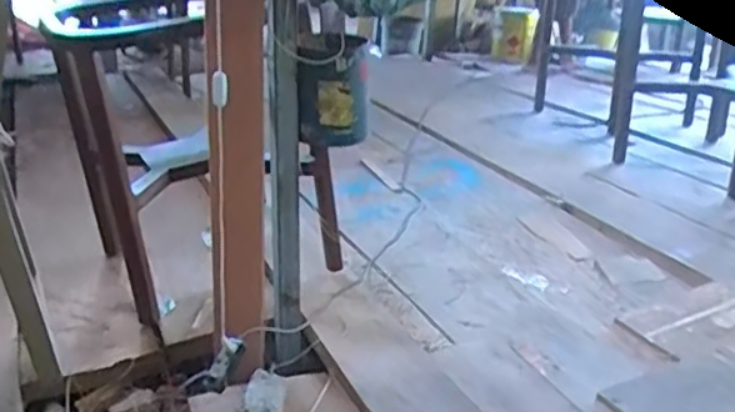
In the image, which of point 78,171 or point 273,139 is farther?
point 78,171

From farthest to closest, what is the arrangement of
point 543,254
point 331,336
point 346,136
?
point 543,254
point 331,336
point 346,136

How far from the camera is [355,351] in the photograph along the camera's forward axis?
1636 mm

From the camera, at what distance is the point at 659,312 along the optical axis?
5.987 ft

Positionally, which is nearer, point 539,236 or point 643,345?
point 643,345

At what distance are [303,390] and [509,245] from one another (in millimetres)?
972

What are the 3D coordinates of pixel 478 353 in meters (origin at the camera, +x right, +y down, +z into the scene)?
(0.250, 0.335, 1.665)

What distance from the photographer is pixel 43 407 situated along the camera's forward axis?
5.187ft

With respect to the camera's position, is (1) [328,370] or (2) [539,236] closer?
(1) [328,370]

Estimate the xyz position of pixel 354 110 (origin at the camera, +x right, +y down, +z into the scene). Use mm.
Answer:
(-26, -193, 1488)

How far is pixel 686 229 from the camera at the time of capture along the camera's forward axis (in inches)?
90.52

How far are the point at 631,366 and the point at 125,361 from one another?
1.142 meters

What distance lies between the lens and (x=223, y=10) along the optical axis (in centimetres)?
131.3

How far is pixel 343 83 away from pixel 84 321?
36.91 inches

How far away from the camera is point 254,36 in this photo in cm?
139.3

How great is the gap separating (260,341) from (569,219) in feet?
3.954

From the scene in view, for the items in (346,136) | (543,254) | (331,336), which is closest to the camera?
(346,136)

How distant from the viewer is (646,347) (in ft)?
5.542

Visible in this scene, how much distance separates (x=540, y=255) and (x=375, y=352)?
0.742m

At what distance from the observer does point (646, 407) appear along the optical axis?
146.9 centimetres

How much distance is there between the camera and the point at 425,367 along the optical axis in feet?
5.205

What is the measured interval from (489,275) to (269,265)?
68.1cm

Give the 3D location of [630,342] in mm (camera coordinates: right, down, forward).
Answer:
(612, 318, 1714)
